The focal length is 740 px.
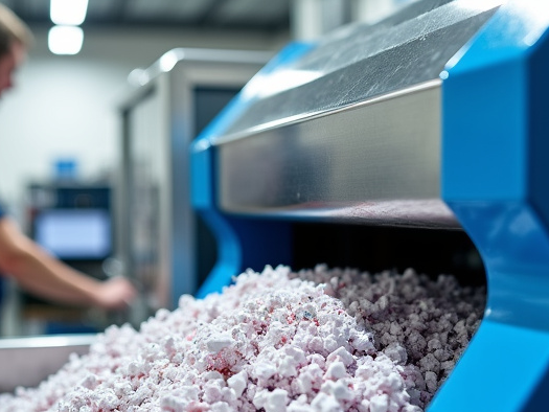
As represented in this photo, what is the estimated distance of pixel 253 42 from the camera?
31.7ft

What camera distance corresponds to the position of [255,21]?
9291 millimetres

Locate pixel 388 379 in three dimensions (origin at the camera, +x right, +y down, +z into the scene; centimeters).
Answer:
(10, 16, 67)

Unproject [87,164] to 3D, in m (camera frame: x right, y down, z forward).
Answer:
(-2.29, -0.50, 9.05)

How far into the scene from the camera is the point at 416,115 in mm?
622

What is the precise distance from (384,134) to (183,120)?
3.71ft

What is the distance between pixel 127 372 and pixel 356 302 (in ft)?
0.90

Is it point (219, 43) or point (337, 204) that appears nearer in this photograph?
point (337, 204)

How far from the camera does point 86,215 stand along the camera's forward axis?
5.02 meters

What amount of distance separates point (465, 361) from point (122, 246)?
219cm

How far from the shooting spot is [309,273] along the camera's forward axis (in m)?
1.00

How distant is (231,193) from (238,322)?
1.26 feet

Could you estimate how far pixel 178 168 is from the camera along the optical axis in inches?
68.0

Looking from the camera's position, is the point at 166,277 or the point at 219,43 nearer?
the point at 166,277

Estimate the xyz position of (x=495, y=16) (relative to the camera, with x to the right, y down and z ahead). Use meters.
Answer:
(0.18, -0.15, 0.61)

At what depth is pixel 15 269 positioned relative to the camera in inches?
78.4

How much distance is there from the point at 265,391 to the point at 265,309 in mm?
146

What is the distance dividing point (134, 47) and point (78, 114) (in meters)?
1.09

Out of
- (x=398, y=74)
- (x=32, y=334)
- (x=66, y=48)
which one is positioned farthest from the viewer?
(x=66, y=48)

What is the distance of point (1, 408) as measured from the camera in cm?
111

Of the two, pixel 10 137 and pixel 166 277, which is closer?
pixel 166 277

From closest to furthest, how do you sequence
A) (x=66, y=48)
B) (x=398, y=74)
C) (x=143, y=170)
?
(x=398, y=74), (x=143, y=170), (x=66, y=48)

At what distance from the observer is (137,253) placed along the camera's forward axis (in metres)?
2.31
